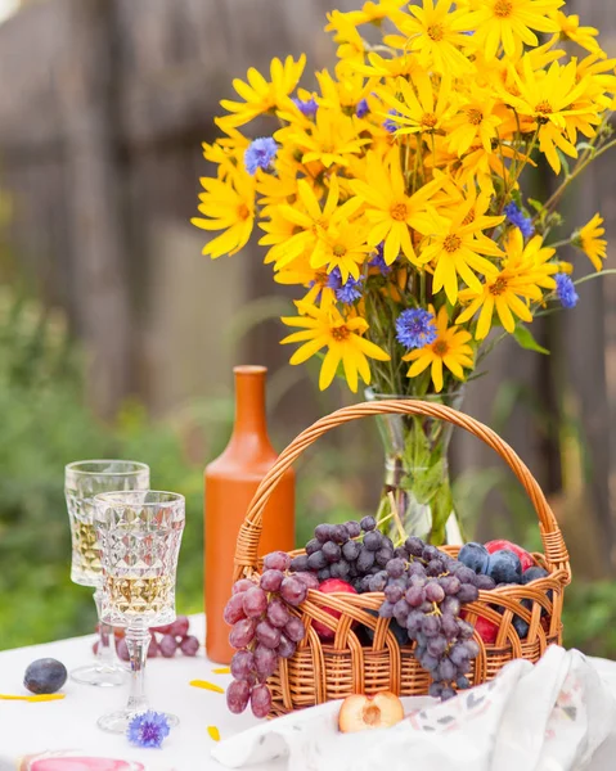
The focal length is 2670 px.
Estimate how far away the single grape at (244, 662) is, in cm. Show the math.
Endpoints: (243, 649), (243, 678)
Actual size ≈ 2.3 cm
Apparent size = 678 - 649 = 29 px
Depth = focal length · actual size / apparent size = 2670 · 2.3 / 29 = 211.8 cm
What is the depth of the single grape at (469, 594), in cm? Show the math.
Endpoints: (456, 594), (479, 594)
Actual size ≈ 1.8 cm
Apparent size = 479 - 456 = 23 px
Depth = focal length · actual size / apparent size = 2670 · 1.8 / 23 = 209.0 cm
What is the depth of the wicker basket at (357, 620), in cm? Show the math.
Endpoints: (234, 561), (570, 561)
Actual size ≈ 27.1 cm
Apparent size = 570 - 234 = 336 px
Depth = focal length · actual size / apparent size = 2670 · 27.1 / 336 = 215.3 cm
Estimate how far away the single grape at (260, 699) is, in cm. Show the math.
Endpoints: (260, 683), (260, 718)
Actual size ≈ 2.8 cm
Apparent size = 718 - 683 = 35 px
Depth = focal length · actual size / apparent size = 2670 · 2.8 / 35 = 213.6 cm
